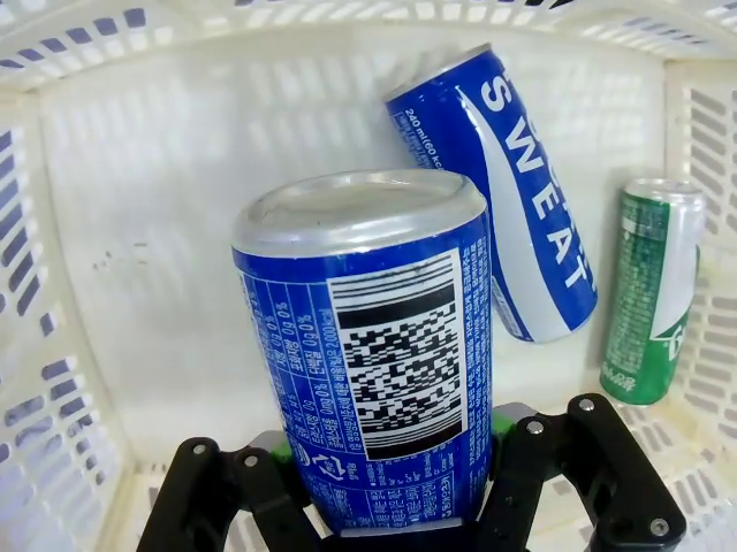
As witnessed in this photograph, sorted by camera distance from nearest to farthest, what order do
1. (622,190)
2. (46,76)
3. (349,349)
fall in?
1. (349,349)
2. (46,76)
3. (622,190)

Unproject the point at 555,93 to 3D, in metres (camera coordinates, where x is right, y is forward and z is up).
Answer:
(0.098, 0.190, 0.100)

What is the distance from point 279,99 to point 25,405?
181mm

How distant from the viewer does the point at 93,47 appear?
0.388ft

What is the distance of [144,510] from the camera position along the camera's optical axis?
0.644ft

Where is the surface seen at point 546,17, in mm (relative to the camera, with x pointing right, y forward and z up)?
(78, 146, 117)

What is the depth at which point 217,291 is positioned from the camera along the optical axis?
0.199 m

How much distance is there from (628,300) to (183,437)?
275mm

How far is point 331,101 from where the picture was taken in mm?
177

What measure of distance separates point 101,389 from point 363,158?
19.4cm

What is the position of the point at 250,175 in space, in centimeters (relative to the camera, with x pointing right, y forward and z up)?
(-5.5, 18.3, 5.0)

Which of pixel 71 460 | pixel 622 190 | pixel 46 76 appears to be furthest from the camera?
pixel 622 190

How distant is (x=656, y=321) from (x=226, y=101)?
24.8 cm

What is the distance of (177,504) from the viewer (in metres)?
0.084

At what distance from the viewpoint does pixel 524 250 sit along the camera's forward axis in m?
0.159

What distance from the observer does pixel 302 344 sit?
0.269 ft

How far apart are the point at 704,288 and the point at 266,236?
0.252m

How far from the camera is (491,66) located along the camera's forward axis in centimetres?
13.6

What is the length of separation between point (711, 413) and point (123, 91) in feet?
1.220

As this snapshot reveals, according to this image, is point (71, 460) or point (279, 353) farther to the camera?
point (71, 460)

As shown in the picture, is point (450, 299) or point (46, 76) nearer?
point (450, 299)

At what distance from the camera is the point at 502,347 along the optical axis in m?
0.236

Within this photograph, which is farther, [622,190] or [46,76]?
[622,190]
